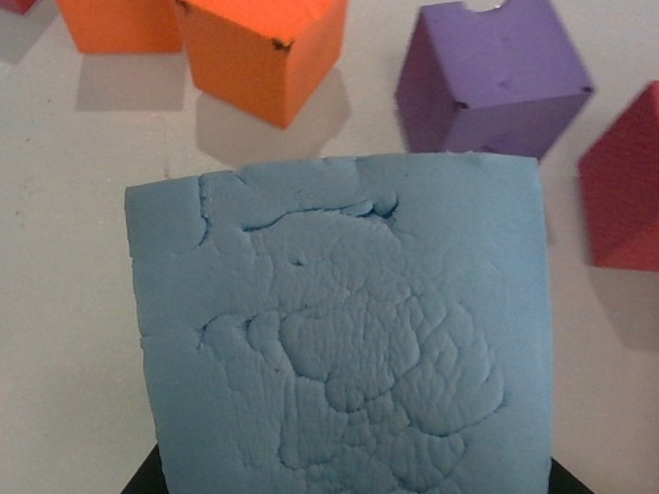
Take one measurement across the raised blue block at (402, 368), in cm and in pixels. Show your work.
Real span ≈ 5.4 cm
Opposite edges: (143, 368), (552, 368)
Apparent span = 552 − 143 = 409 px
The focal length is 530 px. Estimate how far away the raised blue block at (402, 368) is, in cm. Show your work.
Distance = focal length × real span ÷ apparent span = 530 × 5.4 ÷ 409 = 7.0 cm
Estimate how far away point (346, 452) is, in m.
0.067
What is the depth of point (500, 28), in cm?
22.8
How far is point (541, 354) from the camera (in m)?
0.069
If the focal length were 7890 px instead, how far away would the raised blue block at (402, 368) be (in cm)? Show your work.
Distance = focal length × real span ÷ apparent span = 7890 × 5.4 ÷ 409 = 104.2 cm
